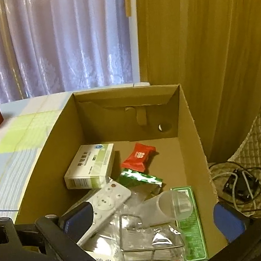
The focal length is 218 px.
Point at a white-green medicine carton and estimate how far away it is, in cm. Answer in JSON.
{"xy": [89, 165], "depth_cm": 35.8}
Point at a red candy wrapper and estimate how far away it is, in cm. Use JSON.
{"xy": [138, 156], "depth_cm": 41.3}
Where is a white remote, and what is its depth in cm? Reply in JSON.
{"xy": [105, 203], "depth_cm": 28.2}
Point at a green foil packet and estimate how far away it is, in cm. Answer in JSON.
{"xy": [141, 179], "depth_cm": 37.5}
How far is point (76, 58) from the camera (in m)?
1.372
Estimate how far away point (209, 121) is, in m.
0.846
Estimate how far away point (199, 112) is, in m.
0.808
